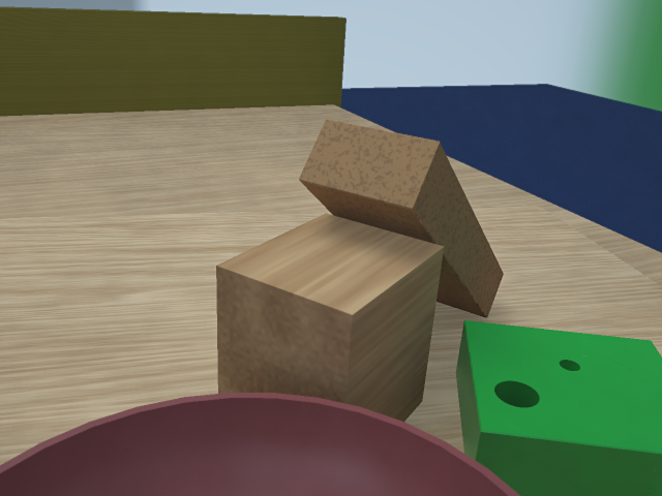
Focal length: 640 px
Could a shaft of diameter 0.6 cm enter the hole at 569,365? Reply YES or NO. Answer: YES
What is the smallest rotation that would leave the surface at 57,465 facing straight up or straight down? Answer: 75 deg
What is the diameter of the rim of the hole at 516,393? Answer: 1.8 cm
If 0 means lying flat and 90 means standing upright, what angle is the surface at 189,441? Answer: 63 deg
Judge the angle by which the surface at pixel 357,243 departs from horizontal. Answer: 0 deg
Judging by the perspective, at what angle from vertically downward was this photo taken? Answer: 67 deg
